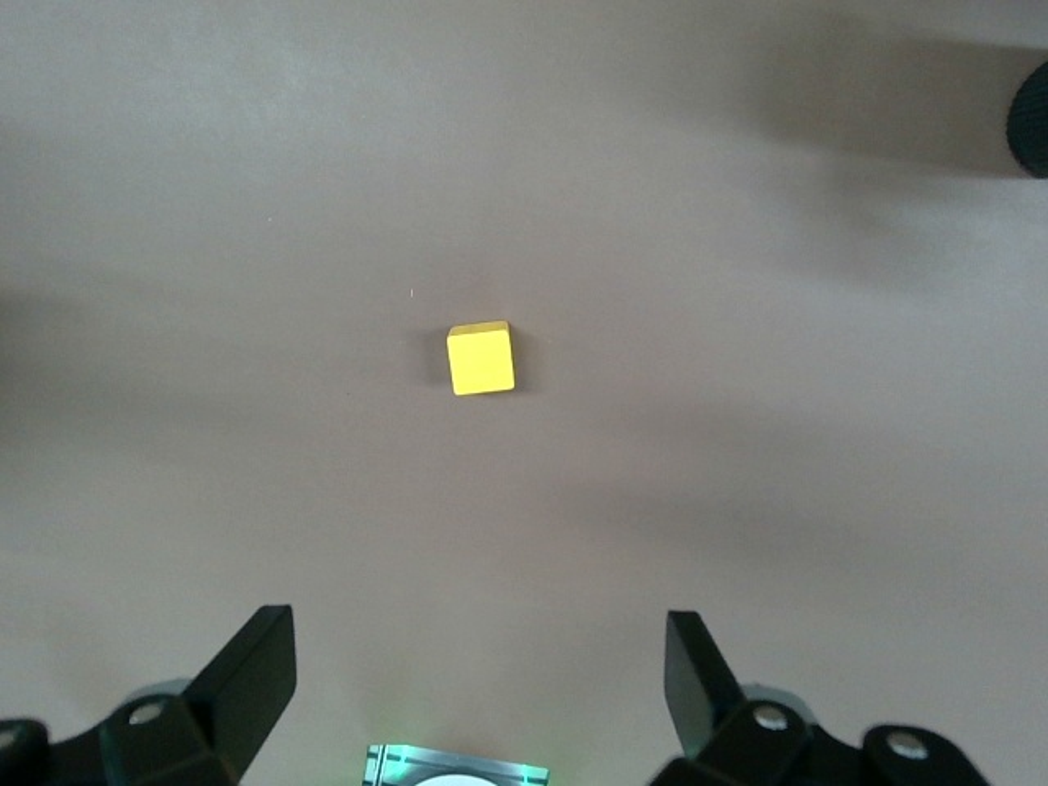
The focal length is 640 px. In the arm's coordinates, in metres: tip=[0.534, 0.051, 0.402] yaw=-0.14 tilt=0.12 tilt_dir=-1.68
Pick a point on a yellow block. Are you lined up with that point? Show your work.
Yellow block: at (478, 347)
Going straight down, the gripper lands at: (508, 365)
Offset right in the picture ≈ -0.023 m
Offset up in the picture ≈ 0.015 m
Picture right, in the arm's axes = (cos(yaw), sin(yaw)) = (cos(-0.14), sin(-0.14)) = (0.990, -0.140)
Picture up, in the arm's axes = (-sin(yaw), cos(yaw)) = (0.140, 0.990)
Move = offset right · picture right + offset up · picture up = -0.023 · (0.990, -0.140) + 0.015 · (0.140, 0.990) = (-0.021, 0.018) m
Goal = tip + move = (0.534, 0.051) + (-0.021, 0.018) = (0.513, 0.069) m
Distance to move = √((-0.021)² + 0.018²) = 0.028 m
Lined up (within 0.02 m)? 0.028 ≥ 0.02, so no
